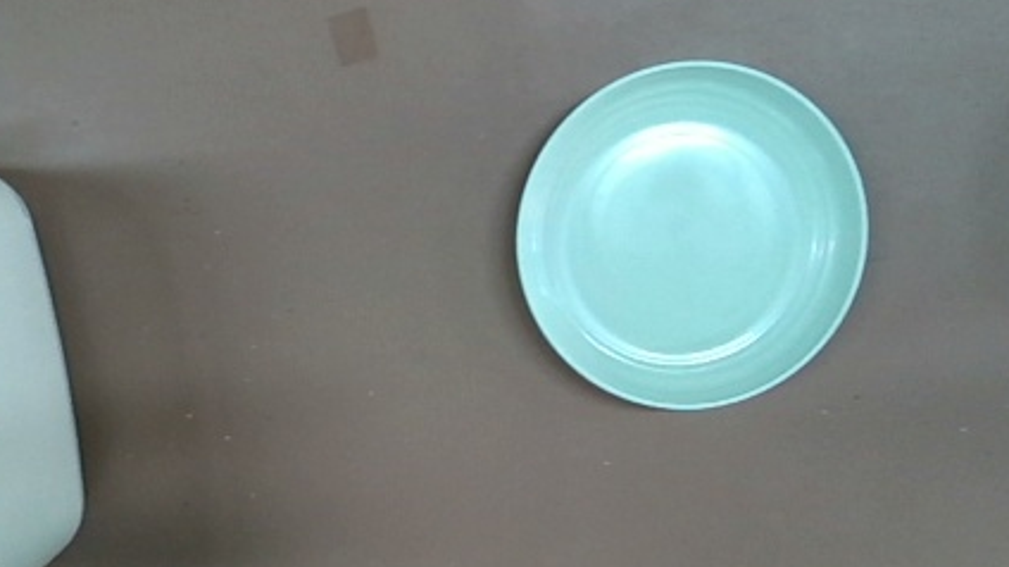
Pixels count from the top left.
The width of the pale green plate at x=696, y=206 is 20.0 centimetres.
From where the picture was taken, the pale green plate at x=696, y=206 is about 53.9 centimetres away.
